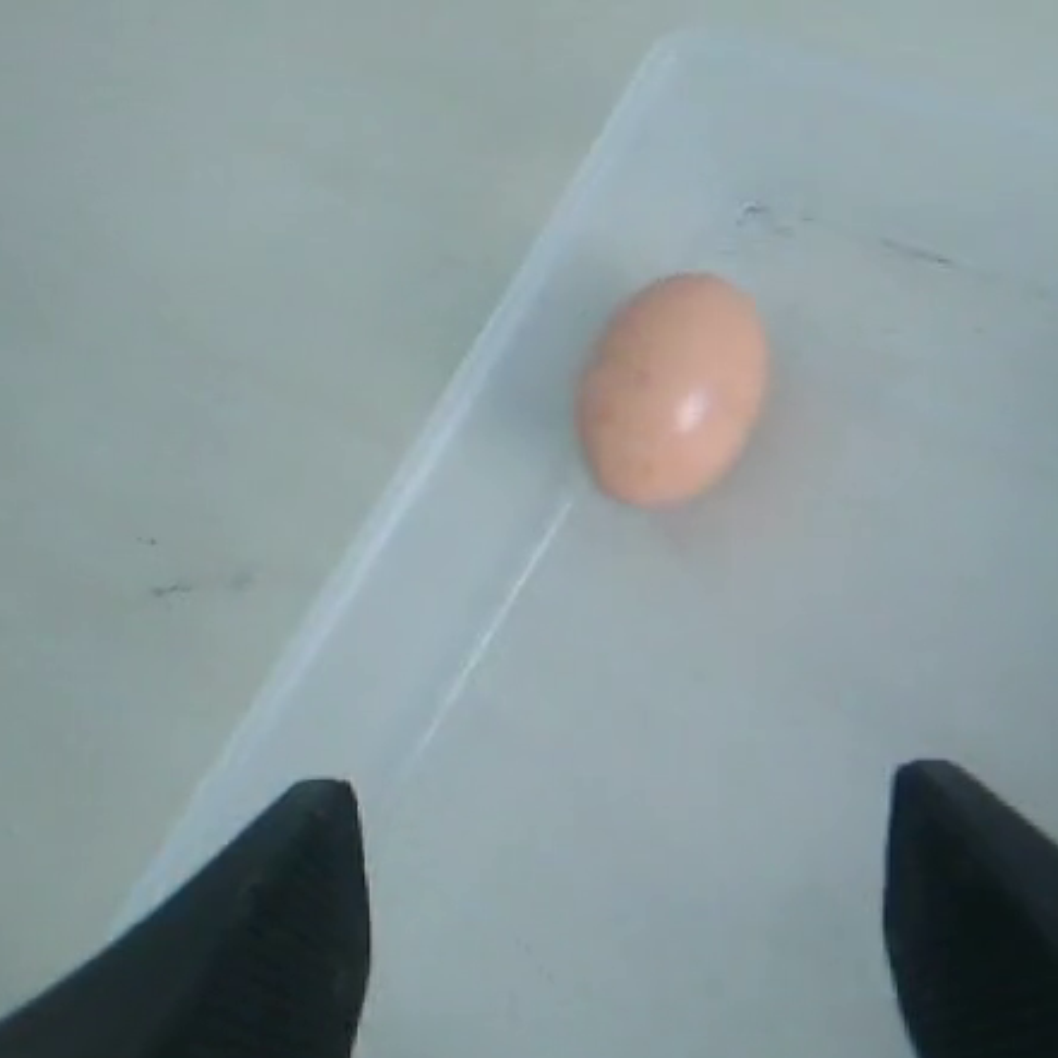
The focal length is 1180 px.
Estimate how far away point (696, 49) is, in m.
0.29
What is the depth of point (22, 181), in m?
0.44
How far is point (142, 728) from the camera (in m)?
0.34
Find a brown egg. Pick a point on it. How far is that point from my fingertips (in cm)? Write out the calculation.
Where the fingertips would meet: at (623, 865), depth ≈ 12.0 cm
Brown egg: at (672, 385), depth ≈ 25.8 cm
Forward = object depth - fingertip depth = 25.8 - 12.0 = 13.8 cm
Right of the fingertips ≈ 1.3 cm
Down from the fingertips ≈ -6.6 cm
Distance = √(forward² + right² + down²) = √(13.8² + 1.3² + (-6.6)²) = 15.4 cm
